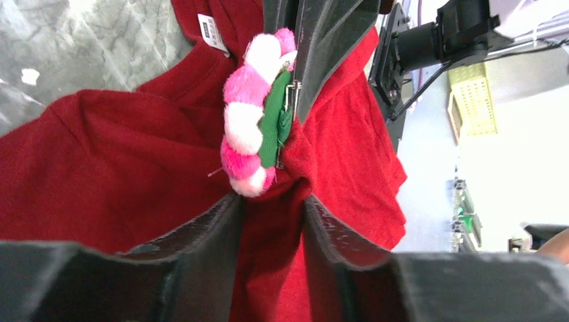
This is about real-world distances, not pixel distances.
d(point (x=412, y=64), point (x=342, y=178)) - 247 millimetres
distance camera to point (x=362, y=227) - 338 millimetres
point (x=143, y=208) camera distance - 144 millimetres
point (x=342, y=178) camera distance - 317 millimetres
closer: point (x=412, y=64) or point (x=207, y=137) - point (x=207, y=137)
